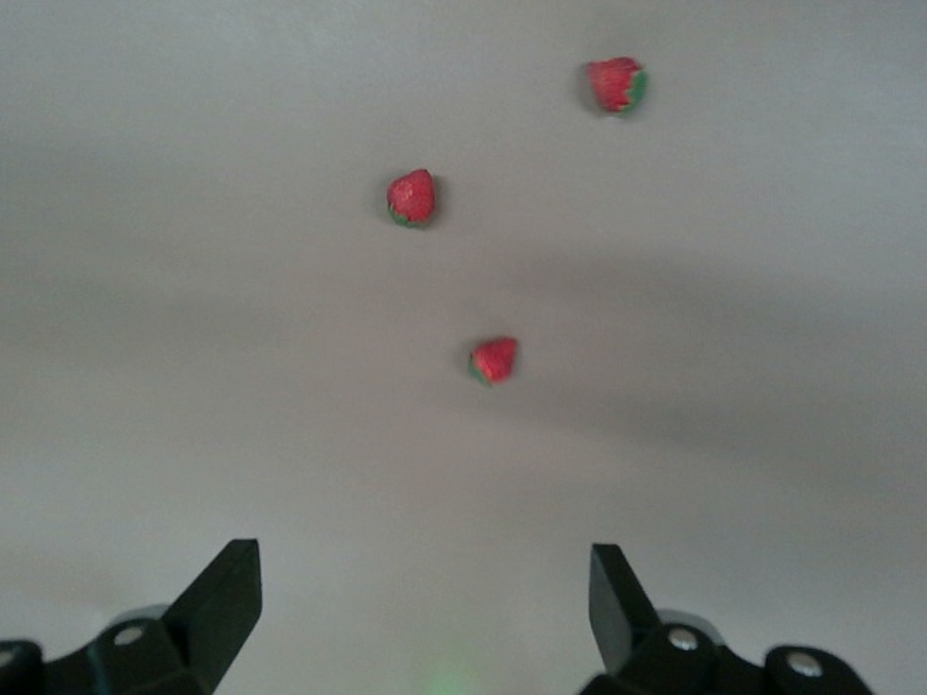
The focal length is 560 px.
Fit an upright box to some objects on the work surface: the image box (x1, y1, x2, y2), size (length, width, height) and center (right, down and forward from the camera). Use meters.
red strawberry: [587, 56, 647, 113]; [0.034, 0.028, 0.022]; [0.093, -0.159, 0.337] m
red strawberry: [387, 169, 435, 226]; [0.032, 0.027, 0.027]; [-0.033, -0.099, 0.366] m
red strawberry: [469, 337, 519, 385]; [0.032, 0.026, 0.024]; [0.022, 0.009, 0.408] m

